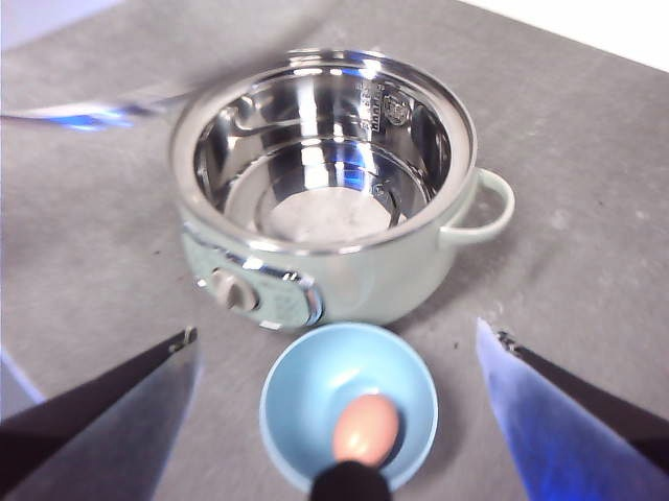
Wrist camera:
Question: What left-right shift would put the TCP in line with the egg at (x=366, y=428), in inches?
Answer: 0.7 inches to the right

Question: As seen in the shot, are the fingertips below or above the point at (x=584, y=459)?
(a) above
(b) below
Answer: a

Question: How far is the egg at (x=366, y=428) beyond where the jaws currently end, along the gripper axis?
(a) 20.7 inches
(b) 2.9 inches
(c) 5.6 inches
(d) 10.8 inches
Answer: c

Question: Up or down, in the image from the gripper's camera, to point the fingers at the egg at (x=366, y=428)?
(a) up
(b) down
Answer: b

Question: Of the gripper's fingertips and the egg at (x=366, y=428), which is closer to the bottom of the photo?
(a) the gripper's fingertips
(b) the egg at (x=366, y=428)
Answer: b

